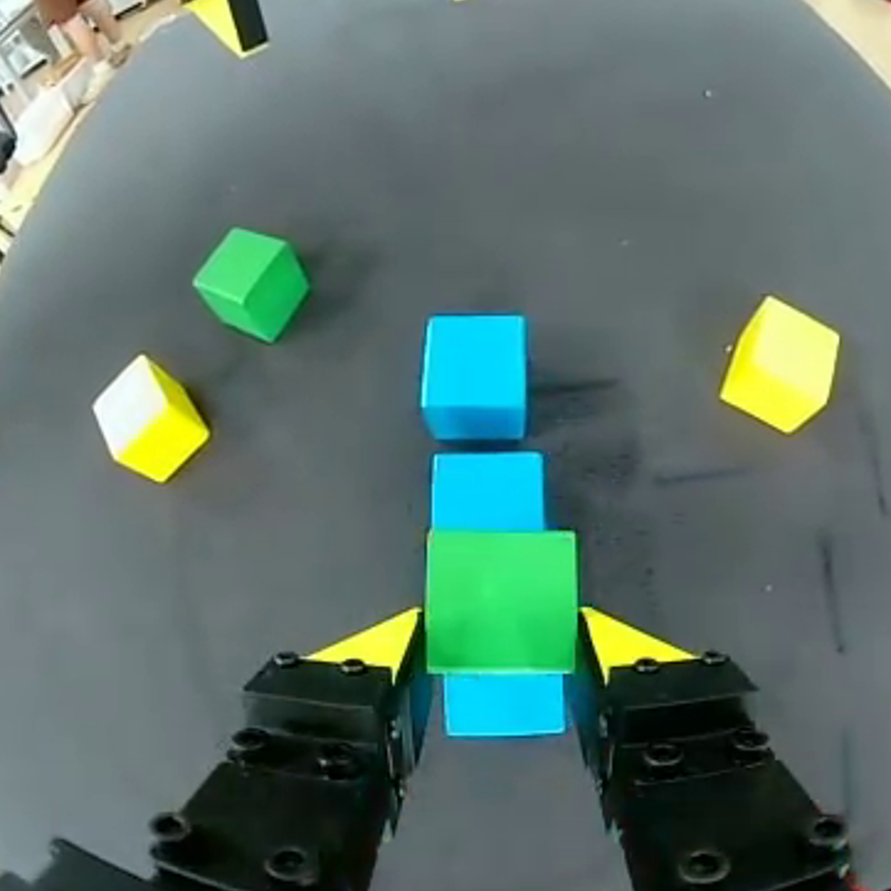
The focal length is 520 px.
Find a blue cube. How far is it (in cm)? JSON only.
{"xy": [472, 359], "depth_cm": 15.2}
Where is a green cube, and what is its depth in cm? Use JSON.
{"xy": [499, 586], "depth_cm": 10.4}
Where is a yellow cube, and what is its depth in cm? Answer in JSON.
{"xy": [786, 351], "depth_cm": 15.2}
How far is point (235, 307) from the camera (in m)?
0.168
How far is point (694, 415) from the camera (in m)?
0.176
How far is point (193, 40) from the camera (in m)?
0.311
